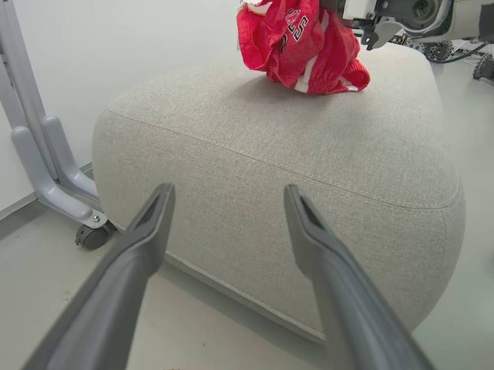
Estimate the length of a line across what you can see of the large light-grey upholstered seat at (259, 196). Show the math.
True span ≈ 52.5 cm
Edges: (102, 204), (462, 186)
Span in pixels = √((462 - 102)² + (204 - 186)²) = 360 px
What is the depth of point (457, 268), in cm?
61.4
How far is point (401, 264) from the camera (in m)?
0.28
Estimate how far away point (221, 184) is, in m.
0.34
